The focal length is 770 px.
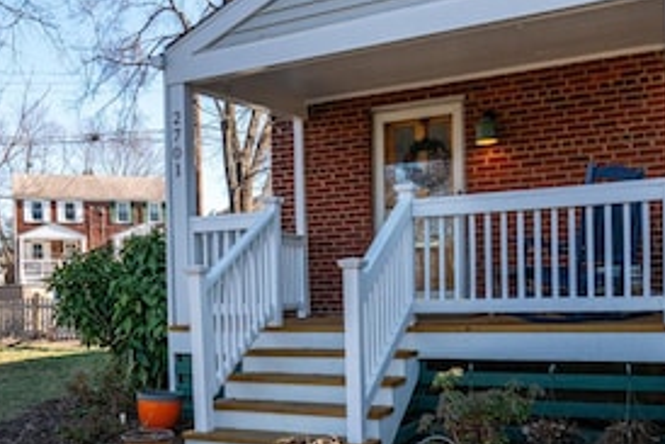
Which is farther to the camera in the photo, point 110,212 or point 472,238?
point 110,212

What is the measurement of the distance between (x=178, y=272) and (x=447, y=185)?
11.1ft

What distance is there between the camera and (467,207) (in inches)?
243

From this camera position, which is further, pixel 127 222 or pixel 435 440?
pixel 127 222

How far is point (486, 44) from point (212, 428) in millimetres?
4140

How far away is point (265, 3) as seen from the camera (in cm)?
689

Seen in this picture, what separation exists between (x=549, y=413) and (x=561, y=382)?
0.24 m

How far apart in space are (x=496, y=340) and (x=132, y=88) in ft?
52.9

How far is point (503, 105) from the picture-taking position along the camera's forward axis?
8562 mm

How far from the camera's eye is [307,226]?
9492 millimetres

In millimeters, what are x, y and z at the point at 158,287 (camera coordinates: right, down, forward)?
(-1727, 656, 7478)

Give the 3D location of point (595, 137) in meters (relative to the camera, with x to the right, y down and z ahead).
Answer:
(2.65, -0.84, 8.16)

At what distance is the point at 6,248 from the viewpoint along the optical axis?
33.4 metres

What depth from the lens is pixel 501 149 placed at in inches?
338

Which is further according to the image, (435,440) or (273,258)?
(273,258)

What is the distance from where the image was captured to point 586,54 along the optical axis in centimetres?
800

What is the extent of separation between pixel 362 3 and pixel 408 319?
2632 mm

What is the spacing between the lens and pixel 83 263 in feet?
26.1

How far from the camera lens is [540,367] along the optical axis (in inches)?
230

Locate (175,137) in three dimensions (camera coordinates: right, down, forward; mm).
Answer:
(-1456, -769, 7078)

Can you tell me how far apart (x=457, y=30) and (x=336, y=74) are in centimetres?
200

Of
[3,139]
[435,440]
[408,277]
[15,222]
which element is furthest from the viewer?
[15,222]

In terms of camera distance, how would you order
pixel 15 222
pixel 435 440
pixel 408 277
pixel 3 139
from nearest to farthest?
1. pixel 435 440
2. pixel 408 277
3. pixel 3 139
4. pixel 15 222
